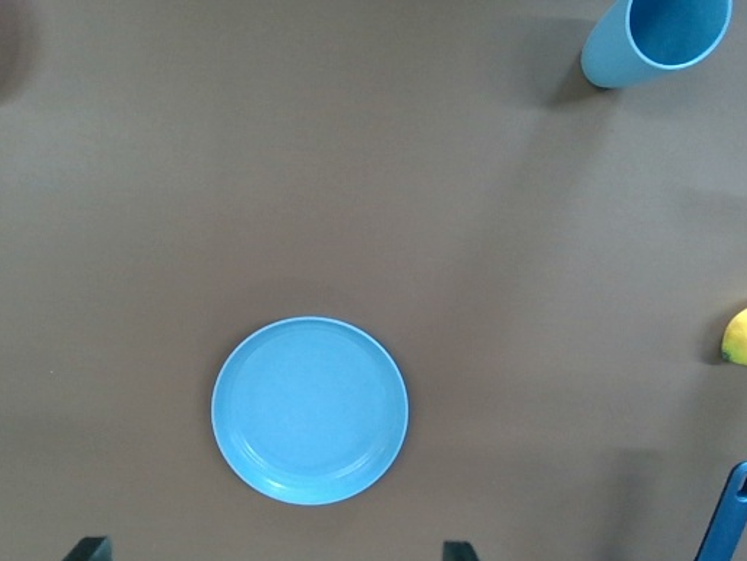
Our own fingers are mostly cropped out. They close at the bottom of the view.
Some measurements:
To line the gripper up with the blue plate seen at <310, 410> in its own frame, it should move 0.006 metres right and 0.052 metres down.
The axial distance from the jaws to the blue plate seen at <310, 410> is 0.419 metres.
